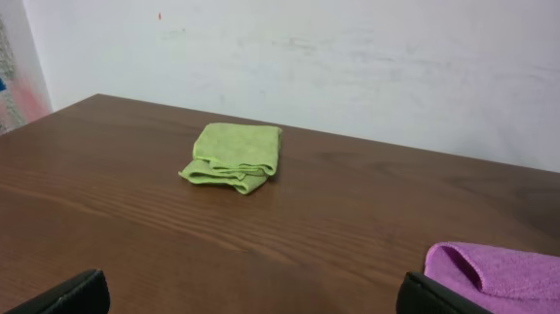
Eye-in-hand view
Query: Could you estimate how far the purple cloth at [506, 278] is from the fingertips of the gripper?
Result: about 34.0cm
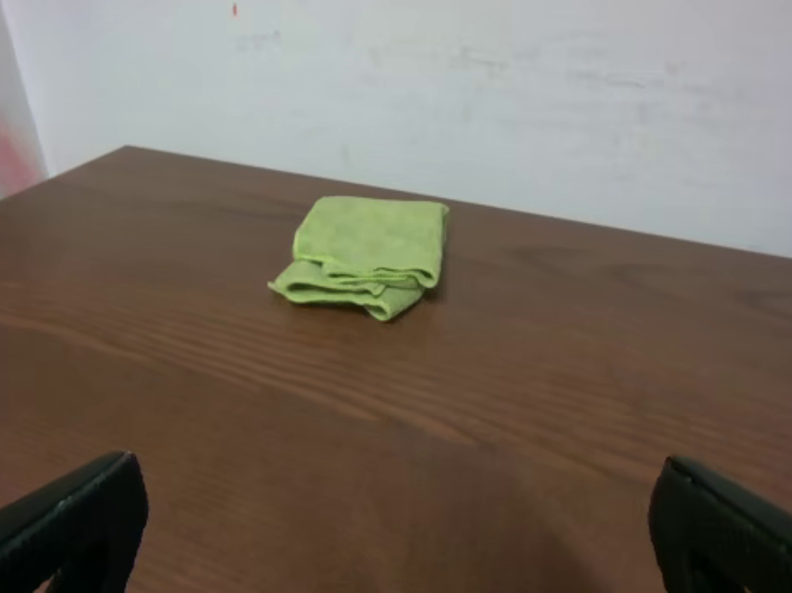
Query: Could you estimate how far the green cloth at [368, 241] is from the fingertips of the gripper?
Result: about 36.4cm
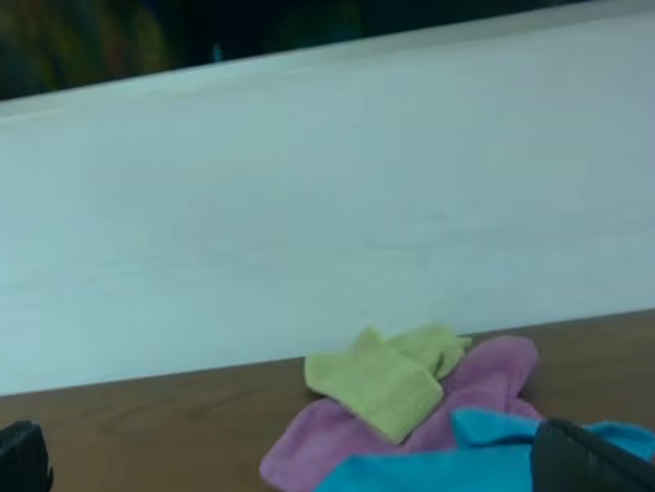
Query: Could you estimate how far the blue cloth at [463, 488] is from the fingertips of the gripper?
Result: about 33.0cm
